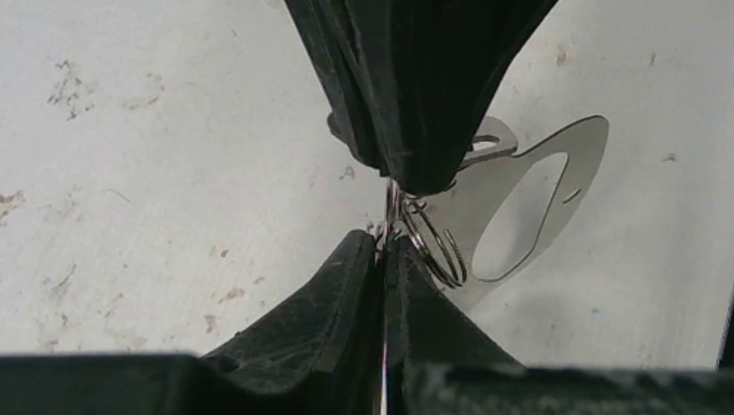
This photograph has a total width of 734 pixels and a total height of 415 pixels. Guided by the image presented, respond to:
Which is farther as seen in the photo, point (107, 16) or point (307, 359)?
point (107, 16)

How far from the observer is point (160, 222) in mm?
325

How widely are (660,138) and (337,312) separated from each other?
0.238 meters

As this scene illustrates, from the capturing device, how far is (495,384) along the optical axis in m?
0.032

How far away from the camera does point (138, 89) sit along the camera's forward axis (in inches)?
13.76

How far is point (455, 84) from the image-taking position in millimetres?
100

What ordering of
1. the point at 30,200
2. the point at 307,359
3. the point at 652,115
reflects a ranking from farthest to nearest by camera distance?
1. the point at 30,200
2. the point at 652,115
3. the point at 307,359

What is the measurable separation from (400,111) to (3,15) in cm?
37.4

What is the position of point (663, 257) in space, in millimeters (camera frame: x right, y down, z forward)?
(129, 22, 270)

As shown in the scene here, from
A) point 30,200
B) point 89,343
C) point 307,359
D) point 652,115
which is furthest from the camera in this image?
point 30,200

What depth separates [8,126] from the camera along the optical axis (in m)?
0.360

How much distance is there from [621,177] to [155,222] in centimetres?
22.5

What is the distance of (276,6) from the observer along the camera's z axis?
345mm

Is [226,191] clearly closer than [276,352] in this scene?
No

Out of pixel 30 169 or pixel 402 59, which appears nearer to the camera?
pixel 402 59

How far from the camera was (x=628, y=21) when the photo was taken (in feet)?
0.985

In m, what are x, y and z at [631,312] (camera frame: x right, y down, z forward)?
(0.113, 0.045, 0.268)

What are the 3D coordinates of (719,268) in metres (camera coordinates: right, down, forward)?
(0.151, 0.026, 0.264)

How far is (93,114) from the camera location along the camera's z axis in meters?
0.351

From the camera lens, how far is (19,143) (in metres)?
0.355

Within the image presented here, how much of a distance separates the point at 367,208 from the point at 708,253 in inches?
6.00

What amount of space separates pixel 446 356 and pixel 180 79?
30.0 cm

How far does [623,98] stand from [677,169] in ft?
0.135
